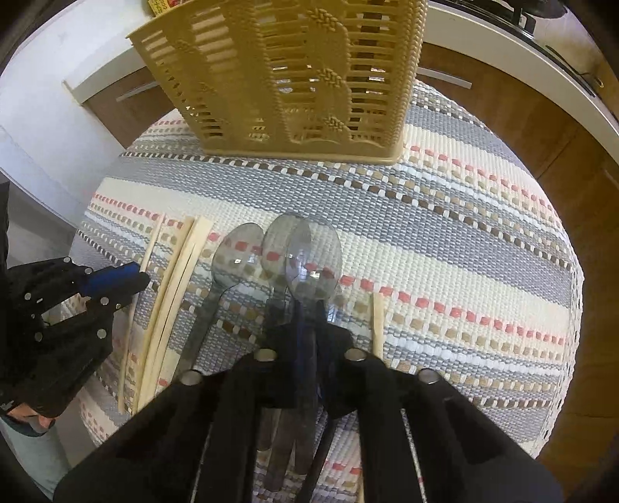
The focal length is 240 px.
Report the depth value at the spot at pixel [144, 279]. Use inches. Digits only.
6.4
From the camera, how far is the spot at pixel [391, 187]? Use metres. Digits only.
0.167
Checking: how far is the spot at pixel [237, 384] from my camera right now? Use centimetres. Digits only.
6.8
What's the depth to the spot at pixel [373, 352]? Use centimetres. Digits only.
13.2
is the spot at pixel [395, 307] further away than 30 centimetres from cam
no
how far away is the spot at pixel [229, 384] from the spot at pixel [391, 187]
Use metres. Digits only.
0.162
